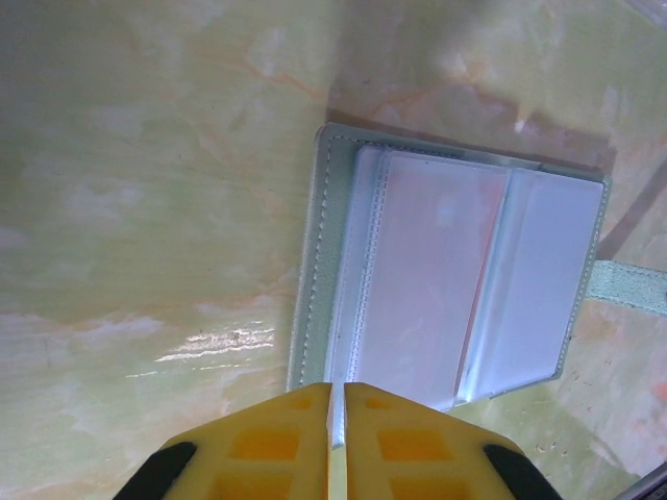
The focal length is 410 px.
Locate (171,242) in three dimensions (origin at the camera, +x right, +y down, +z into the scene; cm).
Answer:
(-3.9, -0.2, 9.9)

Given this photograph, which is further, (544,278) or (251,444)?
(544,278)

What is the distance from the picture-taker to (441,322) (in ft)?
0.474

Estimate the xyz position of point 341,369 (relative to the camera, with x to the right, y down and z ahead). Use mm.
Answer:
(2, 37, 126)

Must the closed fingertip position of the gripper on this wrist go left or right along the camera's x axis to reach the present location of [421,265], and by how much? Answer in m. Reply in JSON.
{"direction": "right", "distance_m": 0.027}

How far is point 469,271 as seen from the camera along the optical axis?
146mm

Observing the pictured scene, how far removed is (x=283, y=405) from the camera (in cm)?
7.8

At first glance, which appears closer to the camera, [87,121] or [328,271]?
[87,121]

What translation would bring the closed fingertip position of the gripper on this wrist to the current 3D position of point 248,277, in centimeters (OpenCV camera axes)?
(-2.4, -2.2, 1.7)

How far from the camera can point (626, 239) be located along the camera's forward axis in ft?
0.736

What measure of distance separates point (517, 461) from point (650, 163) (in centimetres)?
22.6

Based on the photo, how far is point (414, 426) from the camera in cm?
7.1

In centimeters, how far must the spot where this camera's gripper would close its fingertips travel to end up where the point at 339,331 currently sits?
2.6

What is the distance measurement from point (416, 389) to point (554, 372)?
0.098m

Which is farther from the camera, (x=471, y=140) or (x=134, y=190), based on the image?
(x=471, y=140)

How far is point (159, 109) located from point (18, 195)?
0.033 meters

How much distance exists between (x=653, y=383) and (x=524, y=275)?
23.7 centimetres

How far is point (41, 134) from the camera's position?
0.081 meters

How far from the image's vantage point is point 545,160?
0.552 feet

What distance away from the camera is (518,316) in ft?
0.562

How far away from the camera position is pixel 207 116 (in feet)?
0.316

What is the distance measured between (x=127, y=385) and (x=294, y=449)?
0.187 ft

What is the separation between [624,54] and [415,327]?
0.514ft

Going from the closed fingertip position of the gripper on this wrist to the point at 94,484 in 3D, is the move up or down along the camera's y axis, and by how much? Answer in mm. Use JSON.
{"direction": "down", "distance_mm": 31}

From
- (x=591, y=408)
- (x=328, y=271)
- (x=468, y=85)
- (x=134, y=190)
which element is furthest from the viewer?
(x=591, y=408)

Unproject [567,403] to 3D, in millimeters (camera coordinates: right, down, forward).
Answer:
(137, 91, 238)

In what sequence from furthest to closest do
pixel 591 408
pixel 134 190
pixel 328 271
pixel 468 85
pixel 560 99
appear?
pixel 591 408, pixel 560 99, pixel 468 85, pixel 328 271, pixel 134 190
